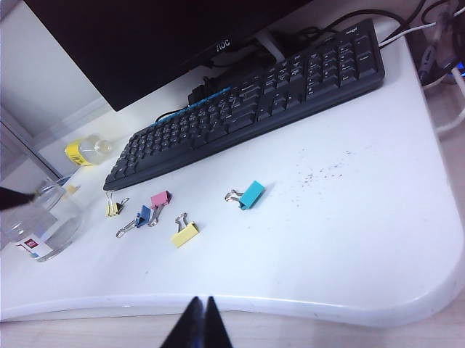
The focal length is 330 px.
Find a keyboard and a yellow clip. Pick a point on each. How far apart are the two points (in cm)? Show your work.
Keyboard: at (323, 76), depth ≈ 37.3 cm
Yellow clip: at (184, 233), depth ≈ 31.8 cm
Offset in the image plane ≈ 22.3 cm
Depth offset = 37.3 - 31.8 = 5.5 cm
Distance = sqrt(offset in the image plane^2 + depth offset^2) = sqrt(22.3^2 + 5.5^2) = 23.0 cm
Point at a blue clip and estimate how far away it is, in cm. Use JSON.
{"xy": [248, 199], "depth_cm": 29.5}
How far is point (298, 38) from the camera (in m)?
0.543
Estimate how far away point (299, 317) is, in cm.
22.0
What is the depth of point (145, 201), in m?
0.445
